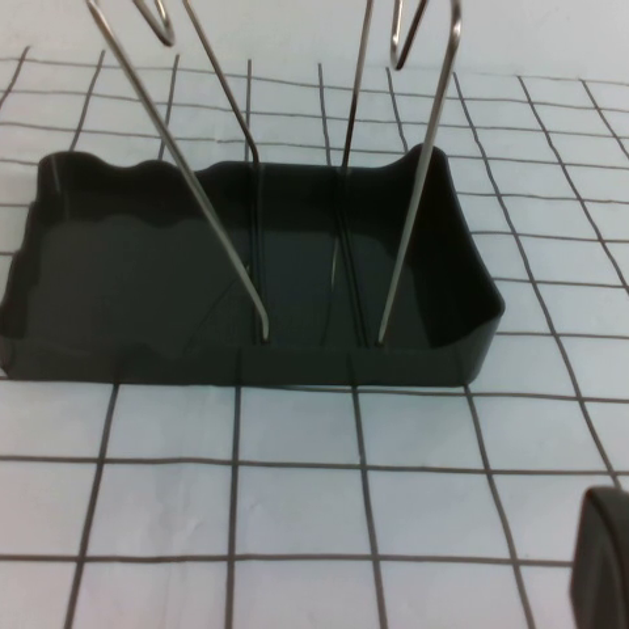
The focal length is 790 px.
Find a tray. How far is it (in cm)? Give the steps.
Pixel: (127, 281)
Edge pixels: (11, 266), (485, 266)
Size in pixels = 485 - 11 = 474 px
Actual size ≈ 21.8 cm
Distance from the camera = focal length × actual size / size in pixels = 790 × 21.8 / 474 = 36.3 cm
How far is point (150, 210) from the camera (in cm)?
42.5
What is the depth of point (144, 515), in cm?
28.7
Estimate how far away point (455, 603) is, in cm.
28.0
